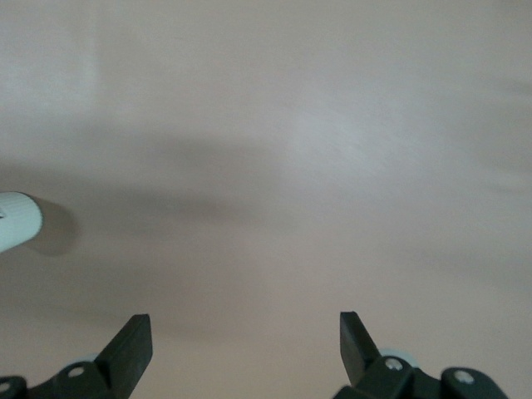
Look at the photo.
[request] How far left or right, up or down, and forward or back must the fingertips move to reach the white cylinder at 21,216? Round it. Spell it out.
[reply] Left: thirty-two centimetres, up: one centimetre and forward: twenty-seven centimetres
